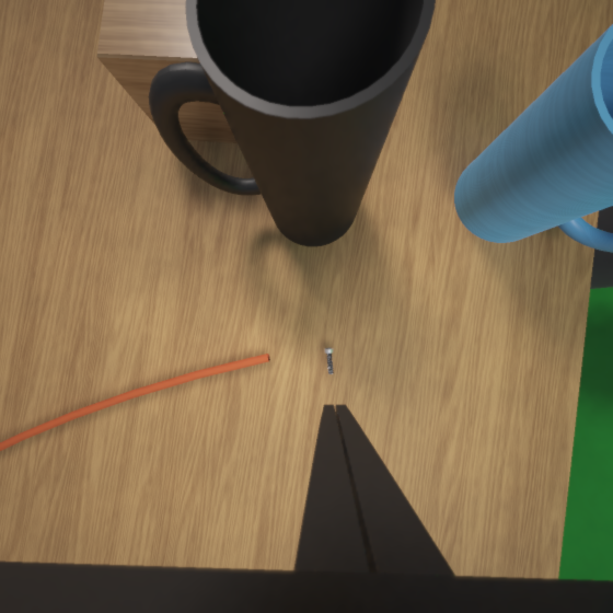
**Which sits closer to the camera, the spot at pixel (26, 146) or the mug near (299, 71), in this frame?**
The mug near (299, 71)

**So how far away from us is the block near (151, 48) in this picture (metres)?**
Around 0.116 metres

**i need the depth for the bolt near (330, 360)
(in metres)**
Around 0.157 metres

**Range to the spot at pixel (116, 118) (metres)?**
Around 0.177 metres

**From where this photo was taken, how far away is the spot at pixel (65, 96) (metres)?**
Around 0.180 metres

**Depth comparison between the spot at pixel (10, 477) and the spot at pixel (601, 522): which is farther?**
The spot at pixel (601, 522)

